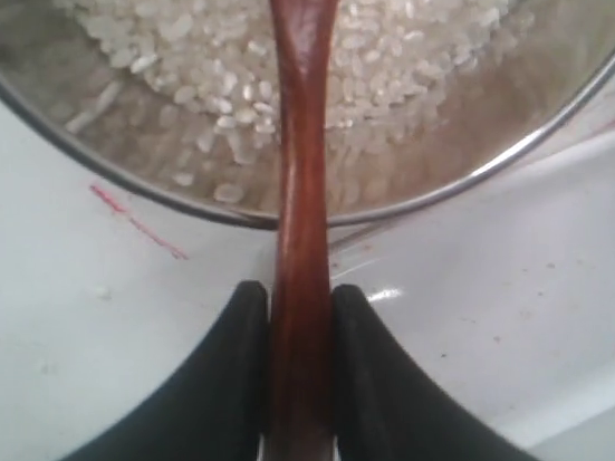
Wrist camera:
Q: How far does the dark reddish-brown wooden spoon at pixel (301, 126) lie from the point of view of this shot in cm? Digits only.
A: 9
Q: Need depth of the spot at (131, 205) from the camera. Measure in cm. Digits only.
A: 17
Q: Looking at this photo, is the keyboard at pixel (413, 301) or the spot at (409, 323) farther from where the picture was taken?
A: No keyboard visible.
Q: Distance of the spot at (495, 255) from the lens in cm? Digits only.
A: 23
